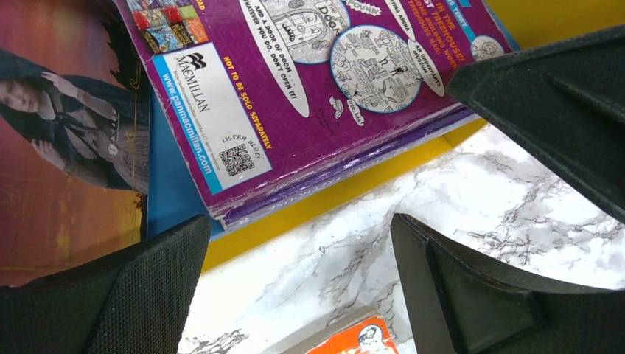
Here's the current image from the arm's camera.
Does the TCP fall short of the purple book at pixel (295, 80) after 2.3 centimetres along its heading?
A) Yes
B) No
A) Yes
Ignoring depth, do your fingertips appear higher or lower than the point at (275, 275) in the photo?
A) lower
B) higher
B) higher
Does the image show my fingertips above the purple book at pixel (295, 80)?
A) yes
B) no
B) no
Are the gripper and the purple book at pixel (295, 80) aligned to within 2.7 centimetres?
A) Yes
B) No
B) No
